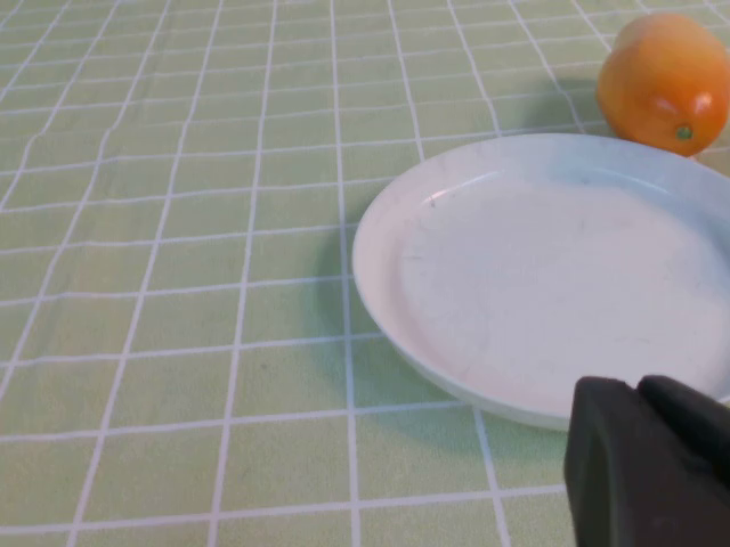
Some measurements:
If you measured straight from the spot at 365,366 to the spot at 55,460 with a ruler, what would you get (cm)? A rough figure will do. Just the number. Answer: 12
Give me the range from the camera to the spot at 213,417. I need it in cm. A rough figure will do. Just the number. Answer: 27
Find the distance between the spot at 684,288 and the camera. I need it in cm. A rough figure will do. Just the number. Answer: 30
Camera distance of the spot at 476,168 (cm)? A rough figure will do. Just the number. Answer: 37
